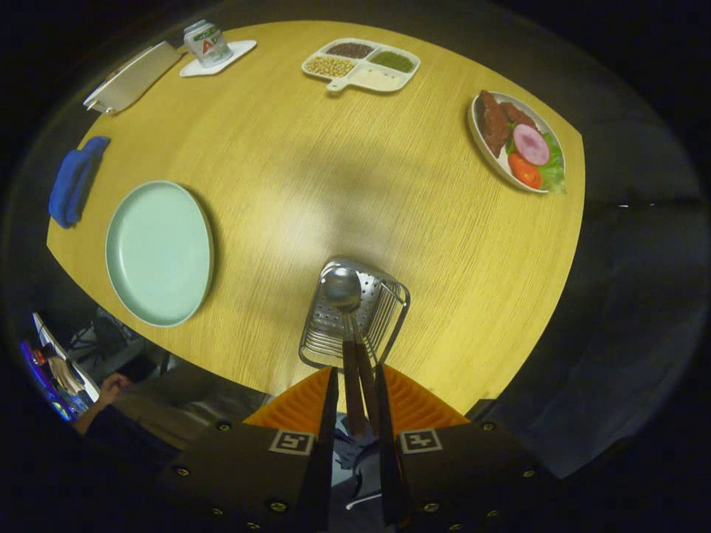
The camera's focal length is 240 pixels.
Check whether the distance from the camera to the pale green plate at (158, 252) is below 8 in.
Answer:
No
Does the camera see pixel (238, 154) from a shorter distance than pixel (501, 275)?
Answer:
Yes
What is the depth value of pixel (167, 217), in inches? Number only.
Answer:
9.8
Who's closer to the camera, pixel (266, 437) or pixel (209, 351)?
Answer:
pixel (266, 437)
